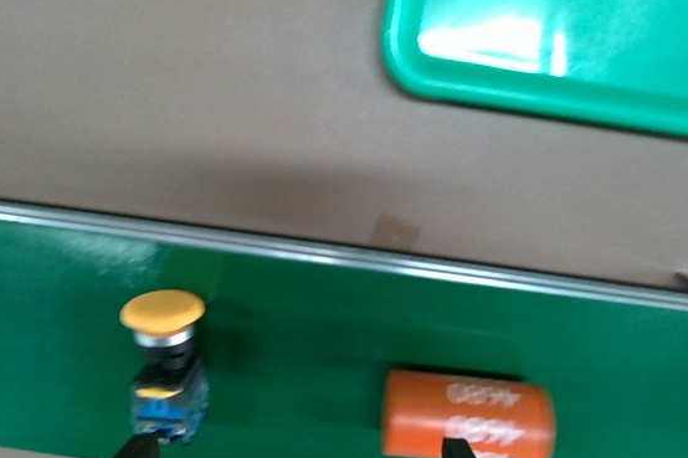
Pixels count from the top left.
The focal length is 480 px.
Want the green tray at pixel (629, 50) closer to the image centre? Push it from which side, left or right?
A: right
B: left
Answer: A: right
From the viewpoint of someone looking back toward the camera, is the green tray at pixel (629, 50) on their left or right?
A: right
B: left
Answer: B: left
